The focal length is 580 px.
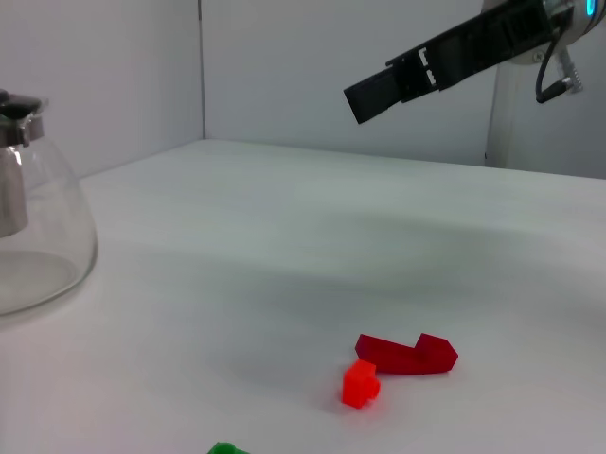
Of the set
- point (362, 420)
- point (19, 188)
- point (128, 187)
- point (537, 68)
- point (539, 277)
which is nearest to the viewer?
point (362, 420)

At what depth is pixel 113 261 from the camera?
41.5cm

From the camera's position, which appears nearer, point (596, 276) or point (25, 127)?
point (25, 127)

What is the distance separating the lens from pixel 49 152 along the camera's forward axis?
1.136 ft

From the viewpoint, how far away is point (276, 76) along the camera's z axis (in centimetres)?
78.3

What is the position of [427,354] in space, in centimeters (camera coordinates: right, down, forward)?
(6.6, 6.2, 29.2)

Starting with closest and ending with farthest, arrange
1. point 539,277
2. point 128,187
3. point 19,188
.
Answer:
point 19,188 < point 539,277 < point 128,187

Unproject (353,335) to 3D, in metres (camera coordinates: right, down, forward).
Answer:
(0.032, 0.059, 0.324)

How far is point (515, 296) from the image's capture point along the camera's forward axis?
375mm

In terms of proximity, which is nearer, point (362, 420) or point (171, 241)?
point (362, 420)

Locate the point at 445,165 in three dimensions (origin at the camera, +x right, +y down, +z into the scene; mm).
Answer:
(183, -81, 713)

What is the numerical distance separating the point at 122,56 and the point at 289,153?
0.766ft

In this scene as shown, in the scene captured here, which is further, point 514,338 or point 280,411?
point 514,338

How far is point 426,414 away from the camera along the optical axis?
0.854 feet

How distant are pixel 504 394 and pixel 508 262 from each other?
0.172 meters

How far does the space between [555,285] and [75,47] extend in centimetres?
49.1

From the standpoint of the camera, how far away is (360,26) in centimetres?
73.4

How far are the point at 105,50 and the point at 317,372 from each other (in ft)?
1.567

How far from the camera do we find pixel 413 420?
257 mm

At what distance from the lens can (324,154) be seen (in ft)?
2.483

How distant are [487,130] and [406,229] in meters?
0.314

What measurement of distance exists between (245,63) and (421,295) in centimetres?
51.9

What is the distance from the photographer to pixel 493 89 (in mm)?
720
